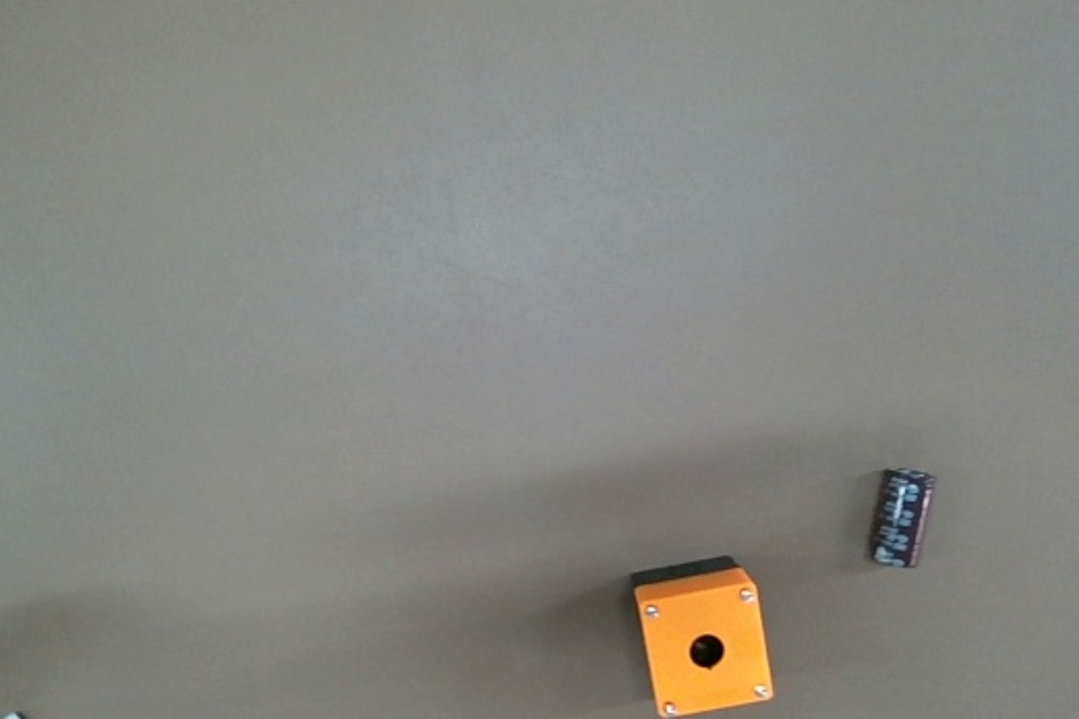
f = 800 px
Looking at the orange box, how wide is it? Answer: 7.1 centimeters
